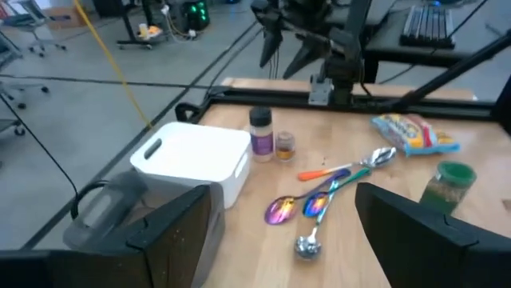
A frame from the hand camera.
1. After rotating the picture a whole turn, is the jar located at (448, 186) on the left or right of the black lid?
right
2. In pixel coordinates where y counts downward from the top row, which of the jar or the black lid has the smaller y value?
the black lid
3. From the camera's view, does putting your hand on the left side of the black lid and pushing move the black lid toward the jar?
yes
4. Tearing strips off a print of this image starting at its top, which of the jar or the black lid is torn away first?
the black lid
